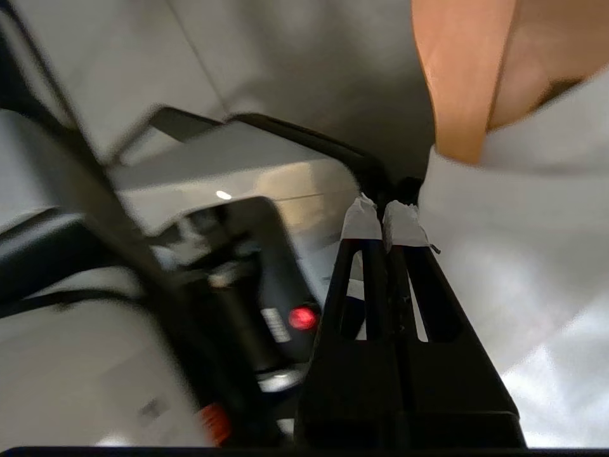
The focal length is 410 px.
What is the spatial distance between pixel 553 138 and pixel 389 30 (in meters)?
0.486

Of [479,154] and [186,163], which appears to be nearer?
[479,154]

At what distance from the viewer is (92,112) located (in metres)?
1.084

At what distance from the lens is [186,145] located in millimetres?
507

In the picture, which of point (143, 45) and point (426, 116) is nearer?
point (426, 116)

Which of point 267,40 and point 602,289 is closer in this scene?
point 602,289

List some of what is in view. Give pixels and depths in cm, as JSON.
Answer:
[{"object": "T-shirt", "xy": [571, 267], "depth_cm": 16.9}]

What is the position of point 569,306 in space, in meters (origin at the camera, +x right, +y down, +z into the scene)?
(0.122, 0.036, 0.176)

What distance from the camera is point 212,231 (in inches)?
21.42

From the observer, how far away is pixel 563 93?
15.6 centimetres

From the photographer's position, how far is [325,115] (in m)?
0.669

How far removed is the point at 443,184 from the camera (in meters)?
0.177

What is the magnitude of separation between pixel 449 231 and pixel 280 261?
29.4 centimetres

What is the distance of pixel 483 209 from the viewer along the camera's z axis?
16.9cm

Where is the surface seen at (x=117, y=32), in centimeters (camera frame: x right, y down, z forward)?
(-41.0, -43.4, 94.2)

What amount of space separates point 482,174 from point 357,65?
1.645 ft

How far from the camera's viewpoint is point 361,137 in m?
0.643

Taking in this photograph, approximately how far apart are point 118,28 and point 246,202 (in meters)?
0.713
